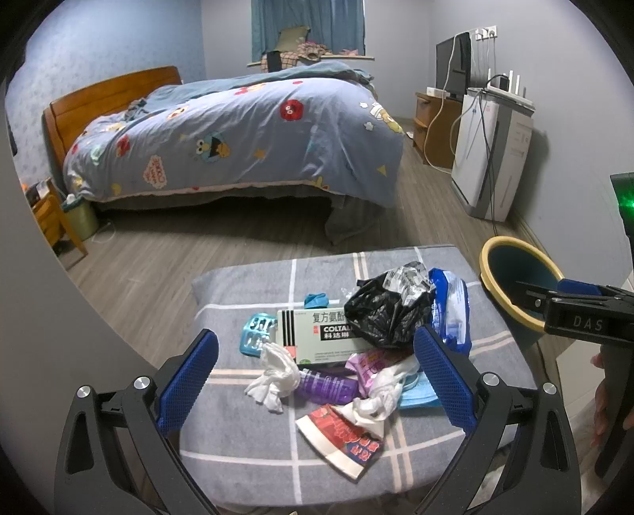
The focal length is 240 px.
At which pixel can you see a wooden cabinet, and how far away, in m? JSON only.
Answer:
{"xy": [435, 123], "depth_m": 1.263}

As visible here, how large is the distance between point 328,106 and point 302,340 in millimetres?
657

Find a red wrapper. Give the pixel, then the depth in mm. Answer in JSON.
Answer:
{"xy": [340, 436], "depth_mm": 223}

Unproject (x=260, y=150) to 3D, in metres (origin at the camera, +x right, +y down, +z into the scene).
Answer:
(-0.189, -0.365, 0.729)

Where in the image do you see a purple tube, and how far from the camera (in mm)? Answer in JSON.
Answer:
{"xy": [324, 390], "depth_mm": 263}

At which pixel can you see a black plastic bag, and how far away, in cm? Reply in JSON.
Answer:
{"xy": [384, 313], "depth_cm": 30.1}

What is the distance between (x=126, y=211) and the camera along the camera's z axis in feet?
3.86

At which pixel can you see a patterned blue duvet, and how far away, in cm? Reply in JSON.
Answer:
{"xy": [238, 135], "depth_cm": 71.5}

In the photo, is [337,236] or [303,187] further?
[337,236]

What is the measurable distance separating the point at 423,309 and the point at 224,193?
83.8 cm

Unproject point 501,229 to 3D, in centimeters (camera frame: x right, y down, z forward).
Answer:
(88.3, -15.7, 92.2)

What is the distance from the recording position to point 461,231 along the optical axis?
910 millimetres

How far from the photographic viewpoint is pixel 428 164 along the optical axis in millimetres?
1486

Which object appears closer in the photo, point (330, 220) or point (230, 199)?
point (330, 220)

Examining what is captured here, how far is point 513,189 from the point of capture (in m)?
0.84

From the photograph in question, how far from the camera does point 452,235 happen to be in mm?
890

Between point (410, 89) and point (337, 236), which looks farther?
point (410, 89)

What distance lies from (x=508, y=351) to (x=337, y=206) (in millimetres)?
642

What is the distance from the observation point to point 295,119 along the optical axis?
0.66m

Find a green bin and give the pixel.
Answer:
(79, 218)

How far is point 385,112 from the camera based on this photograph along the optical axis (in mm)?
630

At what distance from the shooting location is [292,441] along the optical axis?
234 millimetres

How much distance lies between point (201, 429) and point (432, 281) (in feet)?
1.22
